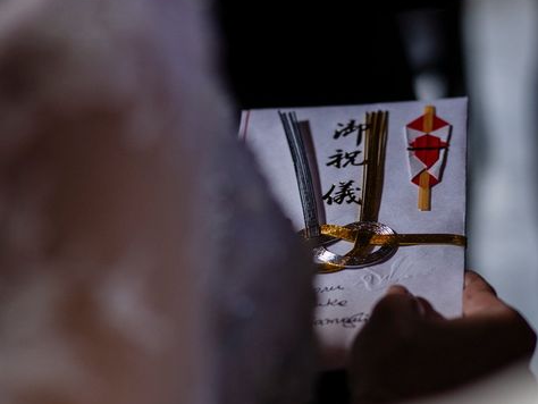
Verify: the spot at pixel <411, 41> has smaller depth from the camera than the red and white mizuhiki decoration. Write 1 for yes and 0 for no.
0
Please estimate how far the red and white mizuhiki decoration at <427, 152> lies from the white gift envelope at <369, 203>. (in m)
0.041 m
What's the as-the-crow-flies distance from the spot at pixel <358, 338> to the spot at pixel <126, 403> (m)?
0.206 m
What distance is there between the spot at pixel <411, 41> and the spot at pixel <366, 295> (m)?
0.248 m
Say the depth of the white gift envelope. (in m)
0.716 m
